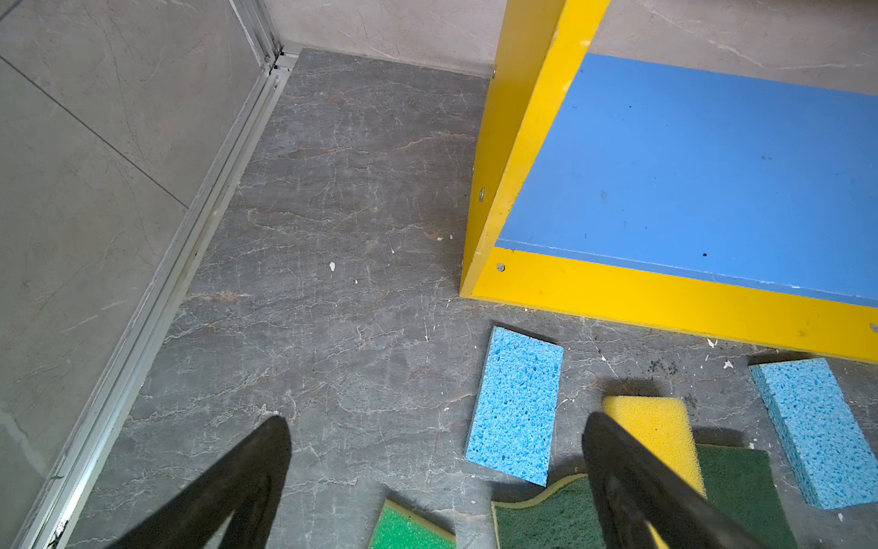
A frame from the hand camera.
**Question:** A horizontal line sweeps down the photo from the top edge. Which of the light blue sponge near (x=513, y=422) or the bright green sponge near (x=404, y=530) does it touch first?
**Answer:** The light blue sponge

**Question:** Holding the light blue sponge near (x=513, y=422) still, which way must the gripper be shifted, left or right as the camera sees it, to end up at the light blue sponge near (x=513, y=422)?
**Answer:** Right

